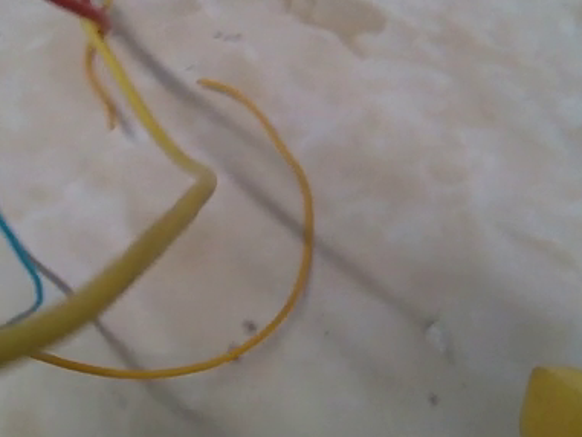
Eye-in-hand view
Which has the larger distance to the camera, the spot at pixel column 533, row 136 or the spot at pixel column 205, row 385? Answer in JSON. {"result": "spot at pixel column 533, row 136"}
What's the distance between the spot at pixel column 371, row 436 and the spot at pixel column 533, row 136 (m)? Answer in JSON. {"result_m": 0.117}
how far between the spot at pixel column 205, row 385 and the spot at pixel column 332, row 338
In m, please. Answer in JSON. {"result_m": 0.036}
camera to the spot at pixel column 3, row 233 distance pls
In m, please. Answer in JSON. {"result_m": 0.167}
Can you tell how far the spot at pixel column 145, row 284 is from the camera (m)? Answer in JSON. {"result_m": 0.165}
I need the actual distance from the spot at pixel column 3, row 233 to the spot at pixel column 219, row 86, not the on-screen one. In m, please. Answer in JSON. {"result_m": 0.084}
